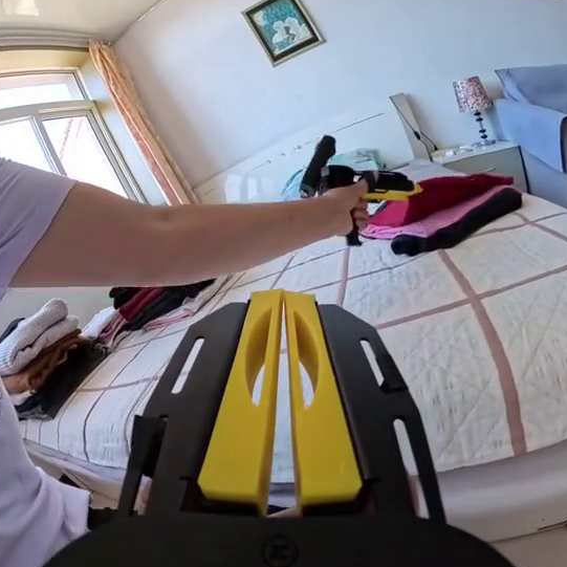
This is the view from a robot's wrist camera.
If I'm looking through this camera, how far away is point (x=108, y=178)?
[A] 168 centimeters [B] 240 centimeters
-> [B] 240 centimeters
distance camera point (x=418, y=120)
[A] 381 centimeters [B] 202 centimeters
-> [B] 202 centimeters
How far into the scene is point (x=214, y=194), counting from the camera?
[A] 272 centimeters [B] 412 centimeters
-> [A] 272 centimeters
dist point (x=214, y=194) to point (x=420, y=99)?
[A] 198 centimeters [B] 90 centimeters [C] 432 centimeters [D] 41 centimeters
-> [A] 198 centimeters
